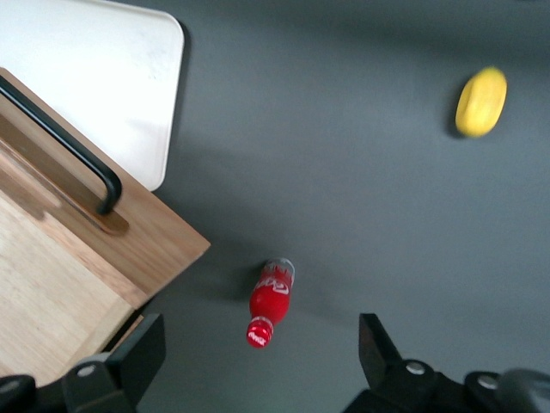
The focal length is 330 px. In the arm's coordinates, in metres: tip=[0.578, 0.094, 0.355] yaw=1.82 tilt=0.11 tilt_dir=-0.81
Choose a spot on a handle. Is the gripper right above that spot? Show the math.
Handle: at (60, 138)
Spot straight below the gripper: (297, 197)
Gap right in the picture ~ -0.161 m
Gap up in the picture ~ 0.089 m
Picture right, in the arm's axes = (cos(yaw), sin(yaw)) = (cos(1.82), sin(1.82)) = (-0.247, 0.969)
Picture up, in the arm's axes = (-sin(yaw), cos(yaw)) = (-0.969, -0.247)
Move = gap right * picture right + gap up * picture up = -0.161 * (-0.247, 0.969) + 0.089 * (-0.969, -0.247) = (-0.046, -0.178) m
Target = tip + move = (0.578, 0.094) + (-0.046, -0.178) = (0.532, -0.084) m
Length of the move = sqrt((-0.046)**2 + (-0.178)**2) = 0.184 m
Lined up (within 0.02 m)? 0.184 >= 0.02, so no
